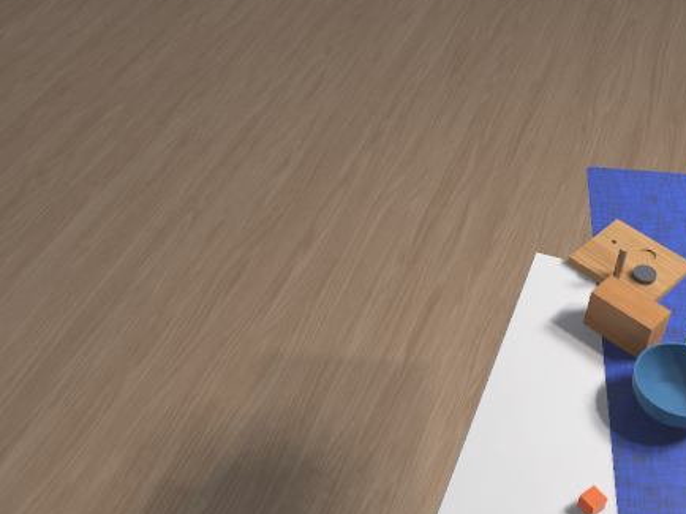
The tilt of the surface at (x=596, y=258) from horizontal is 0°.
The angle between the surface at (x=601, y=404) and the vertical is 87°.
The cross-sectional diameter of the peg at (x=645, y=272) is 0.03 m.
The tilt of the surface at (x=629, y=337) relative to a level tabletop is 90°.
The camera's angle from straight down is 46°.
